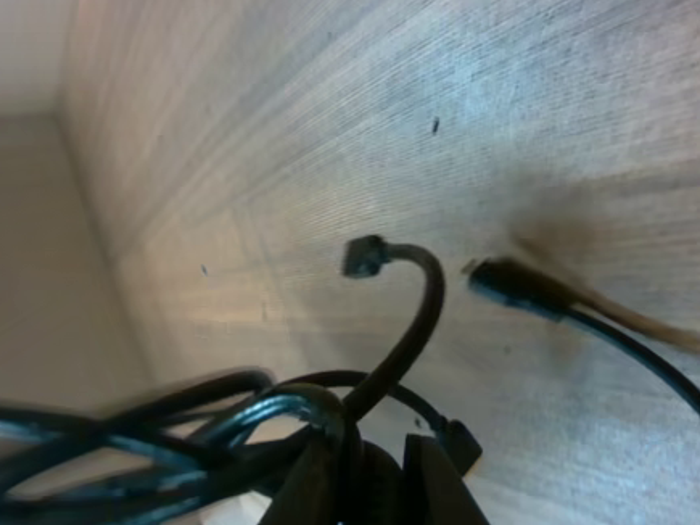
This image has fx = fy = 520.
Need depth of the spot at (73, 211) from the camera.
0.920 metres.
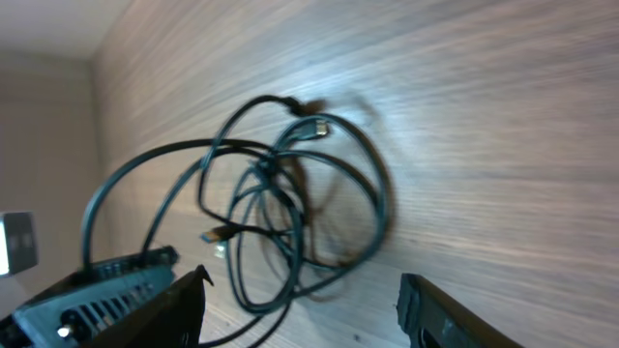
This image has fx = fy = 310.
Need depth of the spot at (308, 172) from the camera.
0.294 metres.
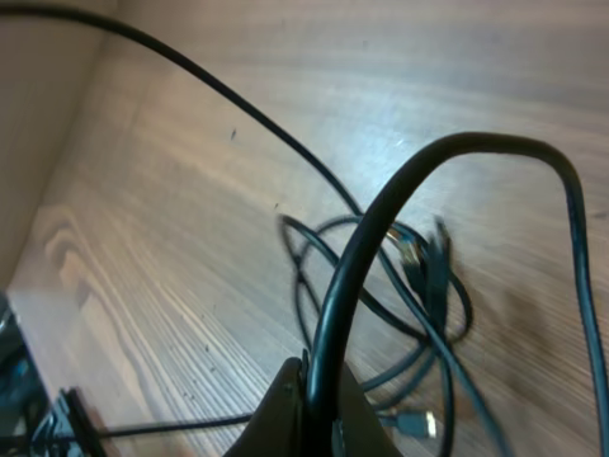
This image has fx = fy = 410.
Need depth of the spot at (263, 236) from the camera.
0.397 metres.
